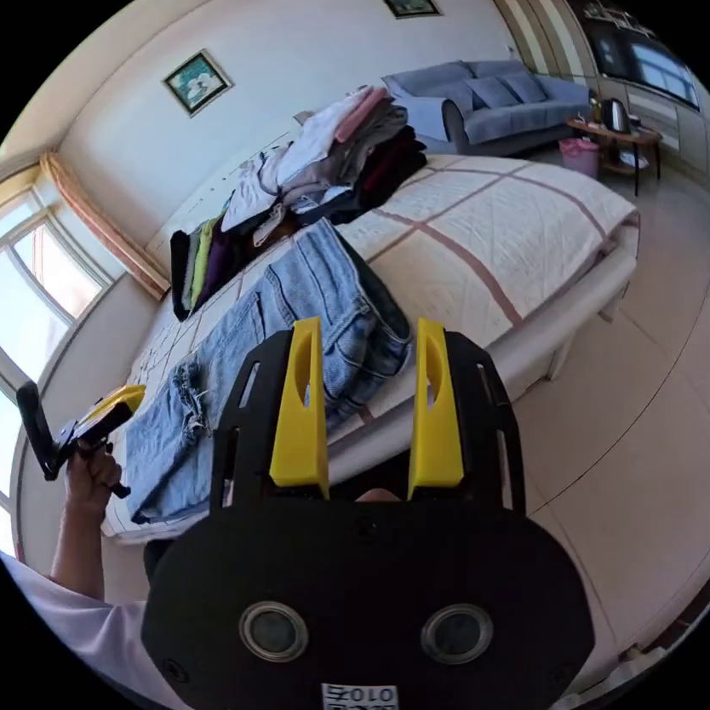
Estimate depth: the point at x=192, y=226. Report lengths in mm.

1711

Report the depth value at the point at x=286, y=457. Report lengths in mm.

66

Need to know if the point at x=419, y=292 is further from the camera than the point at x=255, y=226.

No.

